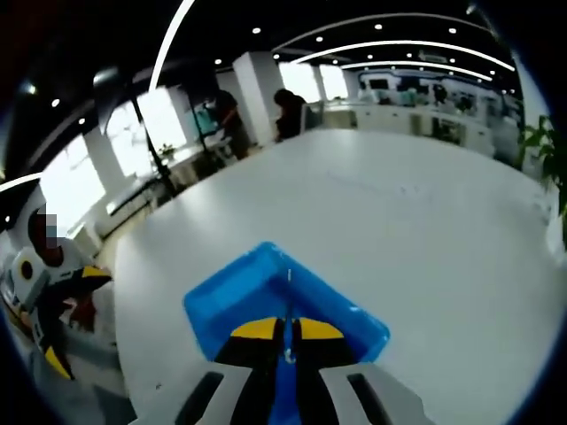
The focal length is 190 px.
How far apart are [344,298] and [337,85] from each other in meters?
6.263

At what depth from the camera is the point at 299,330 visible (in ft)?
0.285

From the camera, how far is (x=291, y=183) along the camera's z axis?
0.468 m

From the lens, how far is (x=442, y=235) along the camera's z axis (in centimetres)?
21.7

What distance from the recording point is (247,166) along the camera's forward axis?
0.690m

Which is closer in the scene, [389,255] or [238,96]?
[389,255]

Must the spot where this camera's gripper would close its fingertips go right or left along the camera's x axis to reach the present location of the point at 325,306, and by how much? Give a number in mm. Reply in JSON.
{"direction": "right", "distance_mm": 35}

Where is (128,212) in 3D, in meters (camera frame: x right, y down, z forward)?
(-3.301, -0.320, 2.927)

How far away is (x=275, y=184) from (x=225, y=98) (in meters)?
2.060

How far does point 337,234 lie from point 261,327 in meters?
0.220

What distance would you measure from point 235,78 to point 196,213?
459.3 cm

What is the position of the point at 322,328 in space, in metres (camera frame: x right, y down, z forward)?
(0.019, 0.053, 0.087)

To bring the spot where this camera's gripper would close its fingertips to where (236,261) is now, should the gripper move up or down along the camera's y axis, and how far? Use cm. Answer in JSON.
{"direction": "up", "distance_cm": 2.2}

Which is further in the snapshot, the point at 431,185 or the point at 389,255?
the point at 431,185

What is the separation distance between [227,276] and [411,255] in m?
0.238

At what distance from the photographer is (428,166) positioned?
0.399 metres

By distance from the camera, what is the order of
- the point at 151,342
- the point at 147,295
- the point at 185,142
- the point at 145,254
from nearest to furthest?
the point at 151,342, the point at 147,295, the point at 145,254, the point at 185,142

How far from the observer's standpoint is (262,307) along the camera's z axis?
0.680 feet

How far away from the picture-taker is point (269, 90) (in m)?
3.103

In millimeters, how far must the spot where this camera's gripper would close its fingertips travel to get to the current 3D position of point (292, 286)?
90

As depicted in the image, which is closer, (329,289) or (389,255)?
(329,289)

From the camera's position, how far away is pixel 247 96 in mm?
3221

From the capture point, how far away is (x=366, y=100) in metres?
3.834

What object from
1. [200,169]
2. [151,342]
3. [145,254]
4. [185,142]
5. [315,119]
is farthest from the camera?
[185,142]

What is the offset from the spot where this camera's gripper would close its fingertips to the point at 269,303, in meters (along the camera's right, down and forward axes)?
(-0.023, 0.029, 0.085)

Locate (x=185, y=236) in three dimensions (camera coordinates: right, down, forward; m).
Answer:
(-0.229, 0.022, 0.386)

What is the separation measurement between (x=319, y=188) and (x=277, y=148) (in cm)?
50.9
